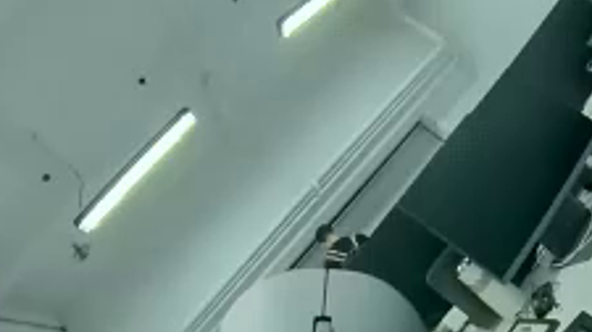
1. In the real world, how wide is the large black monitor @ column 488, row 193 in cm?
31.1
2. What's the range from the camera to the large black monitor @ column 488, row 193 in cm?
92.3
